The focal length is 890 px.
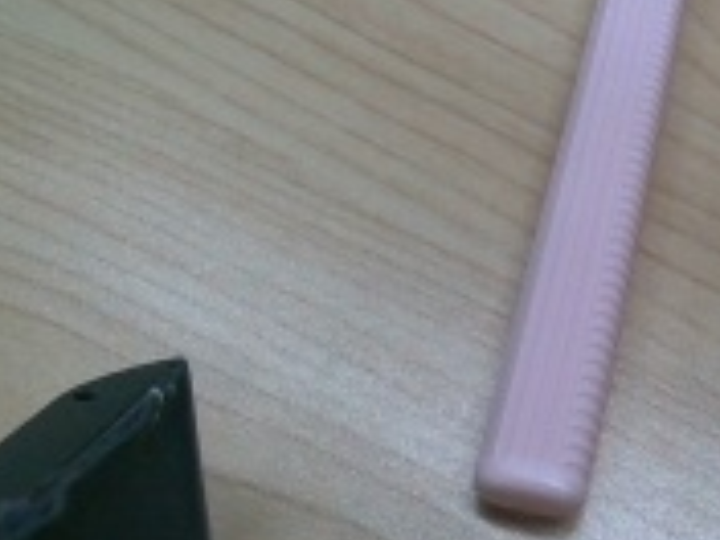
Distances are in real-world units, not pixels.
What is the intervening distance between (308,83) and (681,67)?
0.055 metres

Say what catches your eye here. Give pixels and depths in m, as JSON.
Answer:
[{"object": "toothbrush handle", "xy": [574, 267], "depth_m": 0.108}]

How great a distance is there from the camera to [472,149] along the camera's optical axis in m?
0.127

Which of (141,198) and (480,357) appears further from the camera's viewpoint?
(141,198)

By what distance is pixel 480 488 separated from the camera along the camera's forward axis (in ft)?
0.315

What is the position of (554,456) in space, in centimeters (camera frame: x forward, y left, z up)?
(9.4, -2.1, -2.0)

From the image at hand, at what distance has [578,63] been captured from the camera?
0.133 metres

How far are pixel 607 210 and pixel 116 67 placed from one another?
7.9 centimetres

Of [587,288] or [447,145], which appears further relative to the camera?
[447,145]

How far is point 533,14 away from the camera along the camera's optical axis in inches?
5.48

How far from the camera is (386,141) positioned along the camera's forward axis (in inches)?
5.12

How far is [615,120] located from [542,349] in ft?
0.116

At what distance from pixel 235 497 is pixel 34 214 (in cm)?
5.2

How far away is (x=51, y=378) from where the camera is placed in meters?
0.118

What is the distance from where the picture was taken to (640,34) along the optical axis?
0.125m

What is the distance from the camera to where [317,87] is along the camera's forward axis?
13.8cm

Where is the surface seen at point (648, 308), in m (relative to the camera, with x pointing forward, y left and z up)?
(0.109, -0.037, -0.005)
